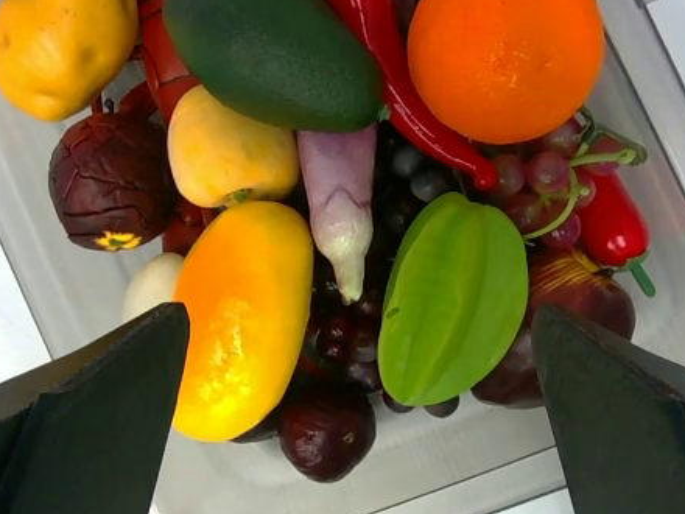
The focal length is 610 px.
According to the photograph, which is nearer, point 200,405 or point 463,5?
point 463,5

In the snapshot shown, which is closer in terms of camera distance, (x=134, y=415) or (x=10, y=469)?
(x=10, y=469)

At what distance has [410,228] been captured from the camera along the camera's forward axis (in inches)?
10.48

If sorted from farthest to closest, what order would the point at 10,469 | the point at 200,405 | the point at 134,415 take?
the point at 200,405 → the point at 134,415 → the point at 10,469

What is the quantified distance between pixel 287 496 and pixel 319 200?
167mm

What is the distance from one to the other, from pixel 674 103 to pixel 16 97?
304 millimetres

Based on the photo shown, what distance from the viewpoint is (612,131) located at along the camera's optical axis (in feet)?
0.834

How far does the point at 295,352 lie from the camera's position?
0.284 metres

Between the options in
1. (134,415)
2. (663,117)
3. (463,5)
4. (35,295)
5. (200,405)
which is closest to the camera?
(134,415)

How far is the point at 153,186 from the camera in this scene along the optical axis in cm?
30.7

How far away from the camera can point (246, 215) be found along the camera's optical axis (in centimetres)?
27.6

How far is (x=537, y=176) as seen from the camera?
0.857 ft

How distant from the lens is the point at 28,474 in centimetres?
8.3

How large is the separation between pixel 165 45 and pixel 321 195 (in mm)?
126

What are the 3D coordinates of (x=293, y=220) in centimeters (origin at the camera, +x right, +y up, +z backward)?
(-2.2, 1.7, -28.1)

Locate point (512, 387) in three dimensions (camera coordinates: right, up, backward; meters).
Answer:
(0.078, -0.059, -0.276)

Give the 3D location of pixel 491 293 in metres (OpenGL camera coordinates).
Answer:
(0.062, -0.015, -0.252)

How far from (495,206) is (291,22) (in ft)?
0.392

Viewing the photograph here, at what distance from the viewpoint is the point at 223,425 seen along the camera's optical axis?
0.929ft

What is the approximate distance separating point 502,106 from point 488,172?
0.038 meters

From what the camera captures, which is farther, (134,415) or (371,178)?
(371,178)

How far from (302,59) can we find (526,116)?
3.47 inches

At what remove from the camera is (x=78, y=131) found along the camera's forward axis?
0.297 m
